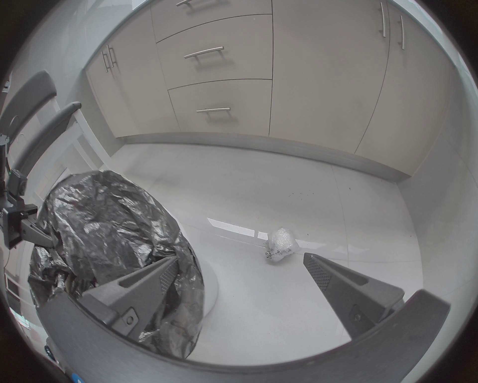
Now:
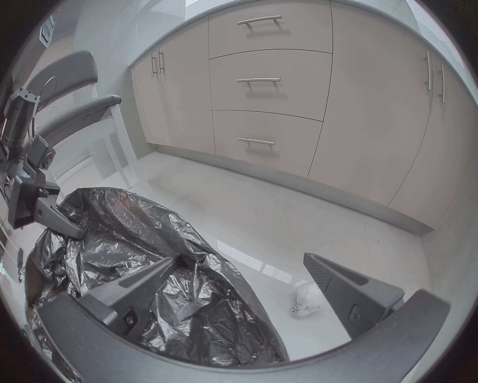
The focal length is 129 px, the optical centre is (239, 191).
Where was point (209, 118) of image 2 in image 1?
[167, 98]
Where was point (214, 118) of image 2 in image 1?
[171, 97]
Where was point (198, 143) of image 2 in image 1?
[162, 124]
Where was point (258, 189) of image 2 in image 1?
[226, 156]
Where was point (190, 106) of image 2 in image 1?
[147, 91]
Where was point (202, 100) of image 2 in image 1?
[157, 83]
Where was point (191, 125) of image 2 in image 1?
[152, 109]
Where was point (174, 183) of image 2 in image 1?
[148, 168]
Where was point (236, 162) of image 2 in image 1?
[202, 135]
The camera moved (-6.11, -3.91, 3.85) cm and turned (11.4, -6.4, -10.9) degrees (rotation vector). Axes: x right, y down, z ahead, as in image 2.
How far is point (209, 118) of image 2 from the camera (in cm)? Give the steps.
Match in image 1: (167, 98)
Lens distortion: too large to triangulate
Depth ≈ 53.9 cm
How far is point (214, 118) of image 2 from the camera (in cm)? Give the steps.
Match in image 1: (171, 97)
Lens distortion: too large to triangulate
Depth ≈ 52.7 cm
